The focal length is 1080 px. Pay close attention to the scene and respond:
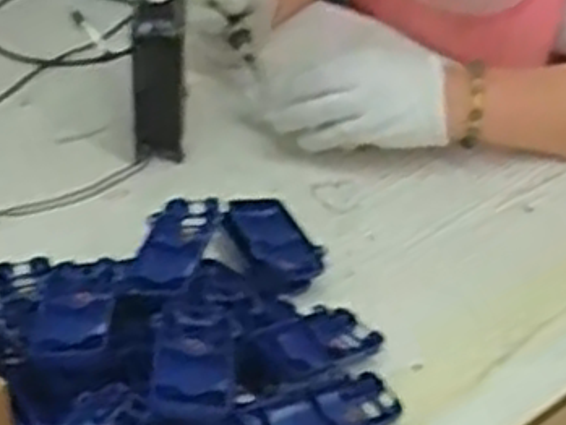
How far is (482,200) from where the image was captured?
0.859 m

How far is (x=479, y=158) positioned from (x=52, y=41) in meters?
0.432

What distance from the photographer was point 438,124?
0.865 meters

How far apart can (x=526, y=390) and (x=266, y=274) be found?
0.610 feet

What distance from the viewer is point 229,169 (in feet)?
2.921

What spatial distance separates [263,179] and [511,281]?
217 millimetres

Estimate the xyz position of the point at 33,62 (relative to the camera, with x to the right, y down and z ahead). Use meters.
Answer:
(-0.239, -0.143, 1.024)

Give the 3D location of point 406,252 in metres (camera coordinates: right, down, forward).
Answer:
(0.088, 0.030, 0.802)

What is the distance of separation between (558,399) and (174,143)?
37.3 cm

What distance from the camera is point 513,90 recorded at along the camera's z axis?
87.5 cm

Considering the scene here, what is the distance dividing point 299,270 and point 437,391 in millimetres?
131

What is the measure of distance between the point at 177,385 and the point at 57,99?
1.461 feet

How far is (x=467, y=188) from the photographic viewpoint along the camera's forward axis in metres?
0.869

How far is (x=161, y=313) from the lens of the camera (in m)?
0.658

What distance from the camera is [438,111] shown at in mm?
857

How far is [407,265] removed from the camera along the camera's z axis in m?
0.790

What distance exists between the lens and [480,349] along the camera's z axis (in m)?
0.719

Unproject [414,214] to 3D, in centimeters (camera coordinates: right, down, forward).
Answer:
(9.8, 0.3, 84.4)
